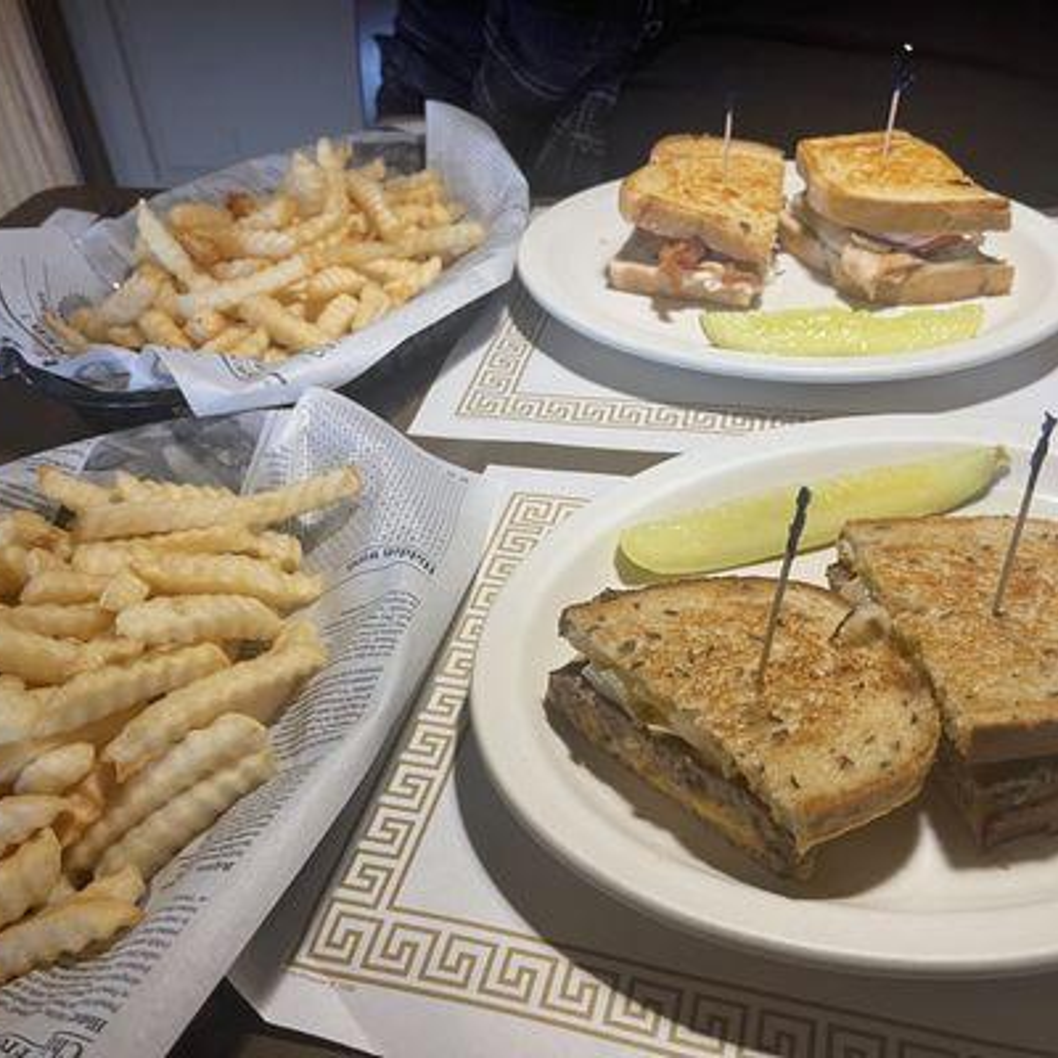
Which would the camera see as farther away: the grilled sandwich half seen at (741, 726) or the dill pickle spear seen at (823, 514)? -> The dill pickle spear.
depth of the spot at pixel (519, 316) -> 70.5cm.
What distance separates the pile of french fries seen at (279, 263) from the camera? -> 66.2cm.
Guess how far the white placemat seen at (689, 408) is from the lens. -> 62.9cm.
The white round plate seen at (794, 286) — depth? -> 70.7cm.
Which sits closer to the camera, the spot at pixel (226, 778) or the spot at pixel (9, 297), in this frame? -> The spot at pixel (226, 778).
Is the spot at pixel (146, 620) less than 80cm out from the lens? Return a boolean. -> True
